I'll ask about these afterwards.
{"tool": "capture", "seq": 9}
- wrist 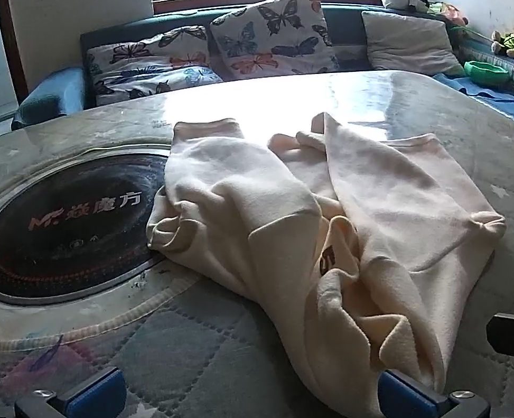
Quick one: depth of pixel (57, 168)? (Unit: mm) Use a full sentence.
From where the picture was taken, pixel (57, 168) is about 432 mm away.
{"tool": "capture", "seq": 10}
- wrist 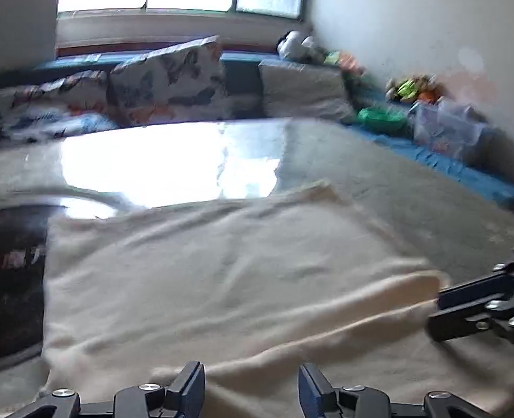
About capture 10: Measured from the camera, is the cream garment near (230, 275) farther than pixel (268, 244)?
No.
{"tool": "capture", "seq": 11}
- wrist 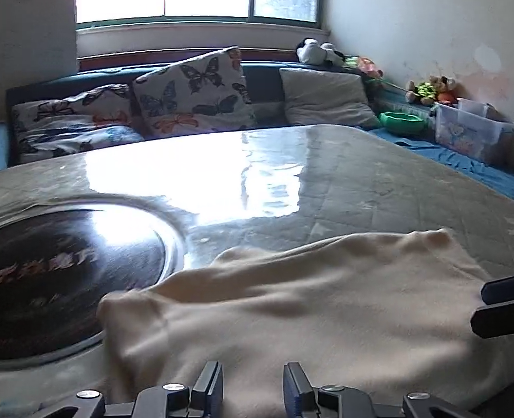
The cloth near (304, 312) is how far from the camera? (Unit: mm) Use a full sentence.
The camera is separated from the cloth near (304, 312) by 222 mm.
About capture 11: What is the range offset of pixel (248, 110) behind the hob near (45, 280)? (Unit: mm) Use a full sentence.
Pixel (248, 110) sits deeper in the scene than the hob near (45, 280), by 1881 mm.
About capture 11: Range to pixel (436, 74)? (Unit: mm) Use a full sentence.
The camera sees pixel (436, 74) at a depth of 2267 mm.
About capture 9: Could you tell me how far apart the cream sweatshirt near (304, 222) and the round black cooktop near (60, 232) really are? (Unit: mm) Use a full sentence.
Between the cream sweatshirt near (304, 222) and the round black cooktop near (60, 232), the distance is 227 mm.
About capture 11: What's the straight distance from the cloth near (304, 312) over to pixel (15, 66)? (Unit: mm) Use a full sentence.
The 3D distance between the cloth near (304, 312) and pixel (15, 66) comes to 2147 mm.
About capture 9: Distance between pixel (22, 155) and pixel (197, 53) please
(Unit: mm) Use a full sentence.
The estimated distance from pixel (197, 53) to pixel (22, 155) is 1559 mm.
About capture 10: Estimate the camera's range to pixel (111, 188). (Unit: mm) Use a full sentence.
From where the picture was taken, pixel (111, 188) is about 401 mm away.
